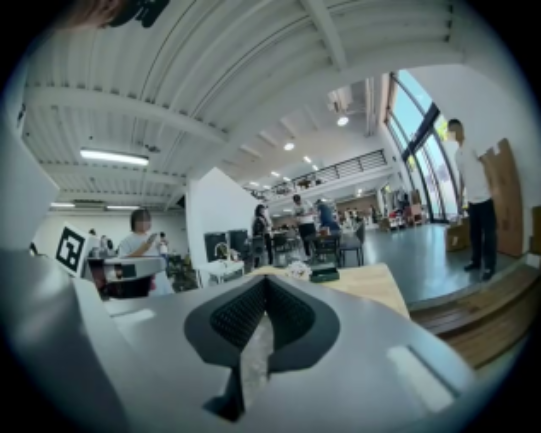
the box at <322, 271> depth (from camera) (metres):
1.02
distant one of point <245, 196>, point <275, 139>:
point <275, 139>
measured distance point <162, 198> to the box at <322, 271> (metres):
5.20
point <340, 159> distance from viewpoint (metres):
6.05
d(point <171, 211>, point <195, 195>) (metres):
2.92
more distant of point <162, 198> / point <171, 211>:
point <171, 211>
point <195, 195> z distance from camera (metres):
2.75
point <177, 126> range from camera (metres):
1.31
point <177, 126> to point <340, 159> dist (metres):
7.12
